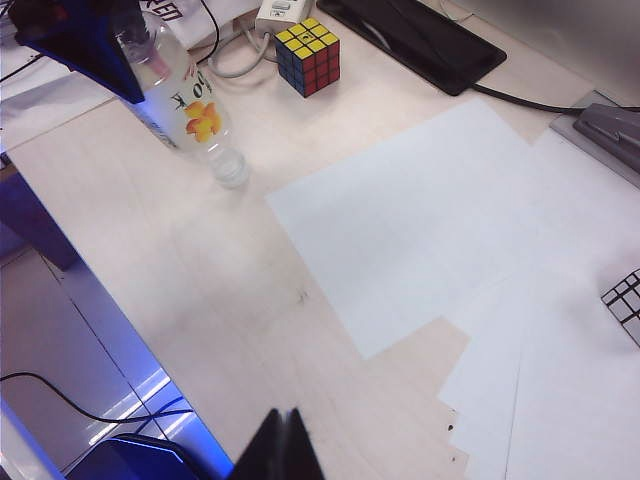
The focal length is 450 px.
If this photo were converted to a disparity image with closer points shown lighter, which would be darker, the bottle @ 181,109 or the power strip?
the power strip

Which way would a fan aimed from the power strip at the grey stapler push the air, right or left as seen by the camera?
right

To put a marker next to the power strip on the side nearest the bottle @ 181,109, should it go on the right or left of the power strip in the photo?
left

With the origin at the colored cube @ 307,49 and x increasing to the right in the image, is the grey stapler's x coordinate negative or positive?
positive

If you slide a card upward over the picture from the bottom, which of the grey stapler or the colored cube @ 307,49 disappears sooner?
the grey stapler

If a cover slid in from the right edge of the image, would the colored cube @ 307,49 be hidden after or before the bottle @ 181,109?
before

